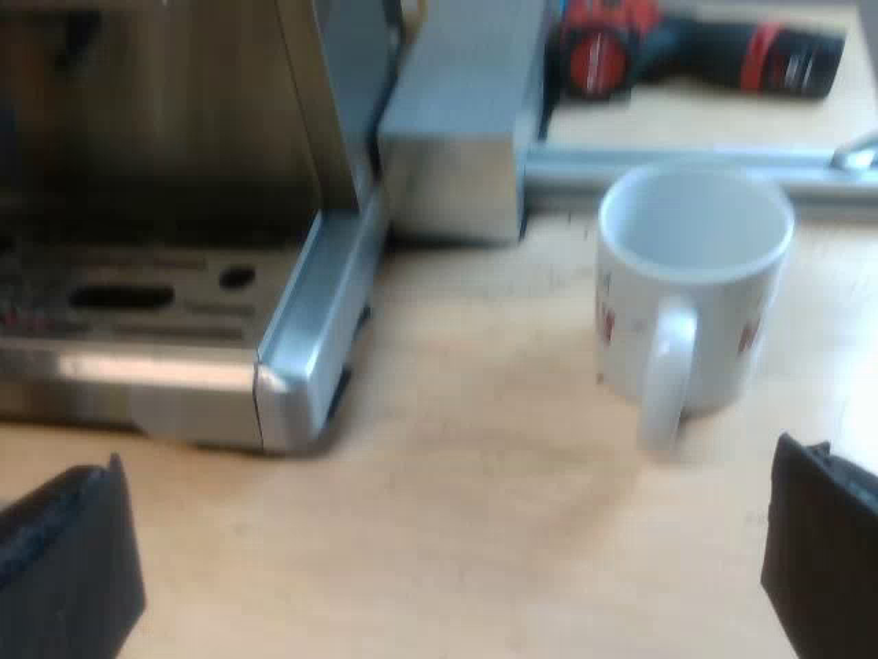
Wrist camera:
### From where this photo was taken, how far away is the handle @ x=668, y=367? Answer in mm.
337 mm.

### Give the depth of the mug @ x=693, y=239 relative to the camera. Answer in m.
0.420 m.

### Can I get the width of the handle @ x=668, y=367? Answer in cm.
1.7 cm.

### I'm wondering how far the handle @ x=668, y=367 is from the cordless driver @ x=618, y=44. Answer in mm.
317 mm.

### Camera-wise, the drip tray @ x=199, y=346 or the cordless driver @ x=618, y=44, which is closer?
The drip tray.

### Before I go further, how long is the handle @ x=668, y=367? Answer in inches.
2.7 in.

